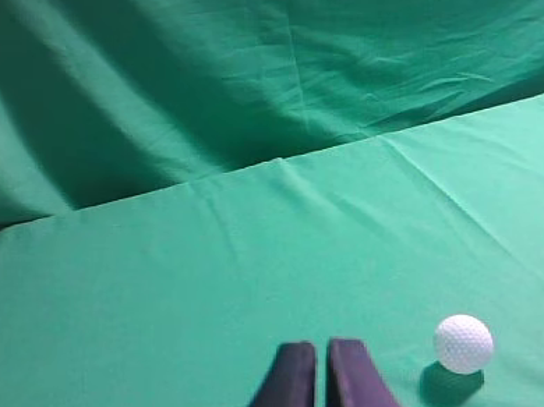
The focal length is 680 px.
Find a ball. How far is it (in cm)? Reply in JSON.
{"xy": [465, 343], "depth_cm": 46.0}
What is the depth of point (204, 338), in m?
0.546
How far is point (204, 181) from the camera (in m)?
0.789
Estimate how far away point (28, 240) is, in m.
0.714
